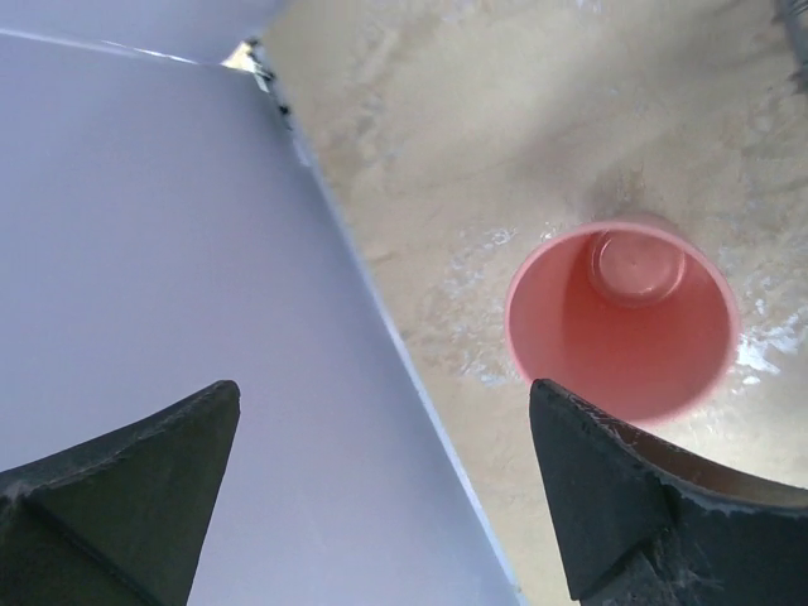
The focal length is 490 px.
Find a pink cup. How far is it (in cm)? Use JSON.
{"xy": [621, 314], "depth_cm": 29.8}
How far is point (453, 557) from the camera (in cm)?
41.4
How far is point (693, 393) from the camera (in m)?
0.19
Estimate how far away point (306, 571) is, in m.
0.31
